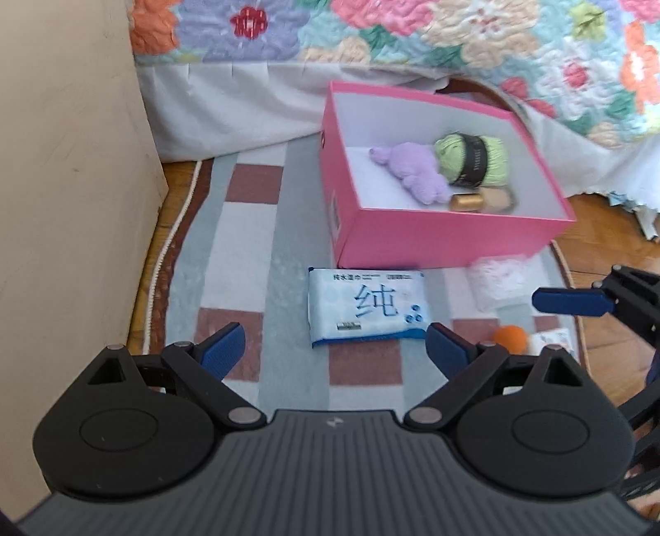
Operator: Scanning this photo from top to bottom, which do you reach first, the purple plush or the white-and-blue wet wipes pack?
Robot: the purple plush
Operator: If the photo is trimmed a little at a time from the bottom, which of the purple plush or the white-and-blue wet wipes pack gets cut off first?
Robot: the white-and-blue wet wipes pack
